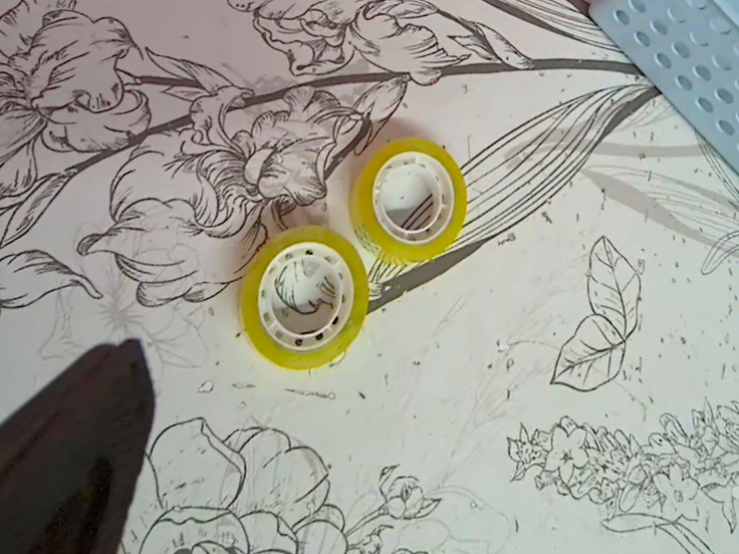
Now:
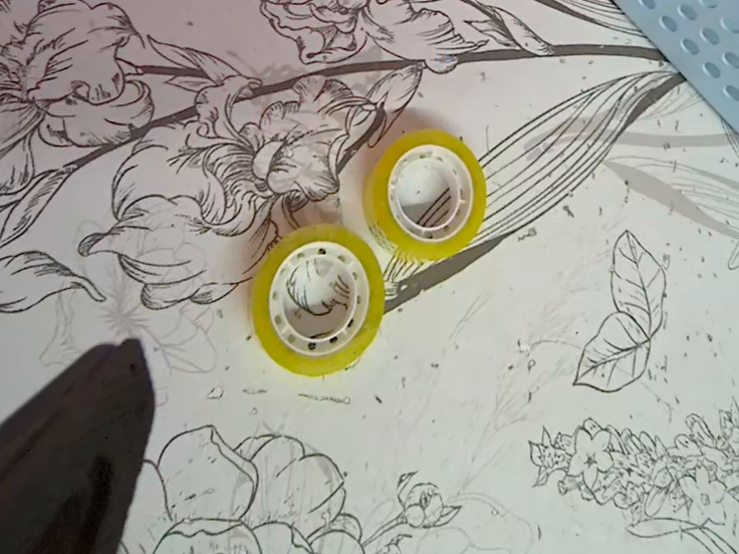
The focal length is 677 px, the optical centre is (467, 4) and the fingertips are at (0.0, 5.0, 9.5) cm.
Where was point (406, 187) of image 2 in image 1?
[390, 192]
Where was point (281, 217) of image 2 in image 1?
[270, 220]
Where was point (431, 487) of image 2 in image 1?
[412, 480]
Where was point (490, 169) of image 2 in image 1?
[471, 176]
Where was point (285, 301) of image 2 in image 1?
[273, 299]
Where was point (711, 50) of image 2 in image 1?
[682, 64]
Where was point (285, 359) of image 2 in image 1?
[273, 354]
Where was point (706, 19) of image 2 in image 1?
[676, 34]
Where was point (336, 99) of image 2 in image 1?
[325, 109]
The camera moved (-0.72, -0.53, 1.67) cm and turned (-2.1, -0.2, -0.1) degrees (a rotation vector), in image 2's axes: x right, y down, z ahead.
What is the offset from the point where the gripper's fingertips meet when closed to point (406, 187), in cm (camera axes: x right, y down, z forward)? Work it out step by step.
Same point in image 1: (390, 192)
Lens distortion: small
Without the rotation = (390, 192) rotated by (2.1, 0.2, 0.1) degrees = (393, 165)
Shift in y = 165 − 187 = -22 px
Pixels from centre = 165 − 4 = 161 px
Depth = (focal length × move down − pixels from centre × move ahead) / shift = (677 × (-0.53) − 161 × 1.67) / (-22) = (-358.81 − 268.87) / (-22) = -627.68 / (-22) = 28.5 cm
Right of the camera ≈ -2.6 cm
Down from the camera ≈ 7.2 cm
From the fingertips = (right, down, depth) − fingertips = (-2.6, 7.2, 28.5) − (0.0, 5.0, 9.5) = (-2.6, 2.2, 19.0) cm
Between the fingers? no
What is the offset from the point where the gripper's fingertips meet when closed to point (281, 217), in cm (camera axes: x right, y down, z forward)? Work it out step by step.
Same point in image 1: (270, 220)
Lens distortion: small
Without the rotation = (270, 220) rotated by (2.1, 0.2, 0.1) degrees = (274, 192)
Shift in y = 192 − 217 = -25 px
Pixels from centre = 192 − 4 = 188 px
Depth = (focal length × move down − pixels from centre × move ahead) / shift = (677 × (-0.53) − 188 × 1.67) / (-25) = (-358.81 − 313.96) / (-25) = -672.77 / (-25) = 26.9 cm
Right of the camera ≈ -7.4 cm
Down from the camera ≈ 7.9 cm
From the fingertips = (right, down, depth) − fingertips = (-7.4, 7.9, 26.9) − (0.0, 5.0, 9.5) = (-7.4, 2.9, 17.4) cm
Between the fingers? no
